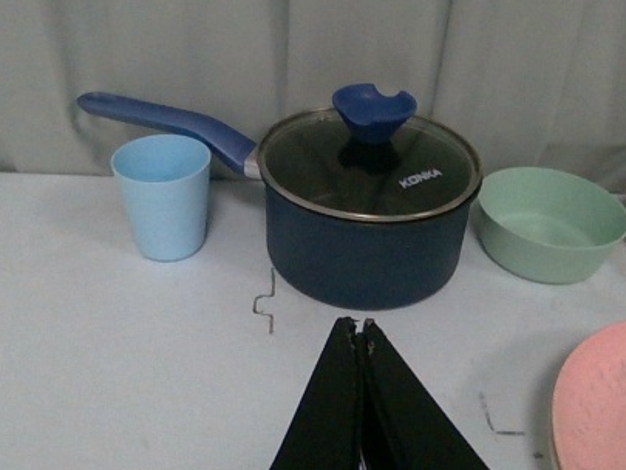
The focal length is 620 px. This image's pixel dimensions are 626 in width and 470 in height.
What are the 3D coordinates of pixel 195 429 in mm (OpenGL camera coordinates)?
(-72, -117, -379)

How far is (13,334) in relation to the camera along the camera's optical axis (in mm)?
438

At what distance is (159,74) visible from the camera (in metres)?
0.51

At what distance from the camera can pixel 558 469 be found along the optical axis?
343mm

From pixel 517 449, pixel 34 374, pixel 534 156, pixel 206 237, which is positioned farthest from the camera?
pixel 534 156

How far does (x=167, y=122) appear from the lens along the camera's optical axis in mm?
509

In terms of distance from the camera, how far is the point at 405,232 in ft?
1.39

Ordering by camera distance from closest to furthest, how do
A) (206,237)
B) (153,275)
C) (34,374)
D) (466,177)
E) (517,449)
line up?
(517,449) < (34,374) < (466,177) < (153,275) < (206,237)

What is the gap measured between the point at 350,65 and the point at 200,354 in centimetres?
26.2

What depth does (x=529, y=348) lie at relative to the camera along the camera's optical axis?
17.74 inches

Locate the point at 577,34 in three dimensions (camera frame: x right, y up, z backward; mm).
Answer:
(211, 160, -490)

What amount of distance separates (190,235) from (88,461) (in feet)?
0.64

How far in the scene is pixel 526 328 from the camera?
1.531 feet

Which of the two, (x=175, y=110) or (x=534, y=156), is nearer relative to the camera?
(x=175, y=110)

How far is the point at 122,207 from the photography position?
0.56 metres

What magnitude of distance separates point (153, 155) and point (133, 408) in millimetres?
211

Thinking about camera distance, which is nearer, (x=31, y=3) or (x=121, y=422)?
(x=121, y=422)

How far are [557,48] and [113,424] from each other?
432 mm

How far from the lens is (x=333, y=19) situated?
481 mm

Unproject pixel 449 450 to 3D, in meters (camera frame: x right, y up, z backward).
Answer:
(0.015, -0.025, -0.073)

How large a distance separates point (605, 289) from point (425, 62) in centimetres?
23.4

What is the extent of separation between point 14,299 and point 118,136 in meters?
0.18

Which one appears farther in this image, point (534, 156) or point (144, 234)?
point (534, 156)
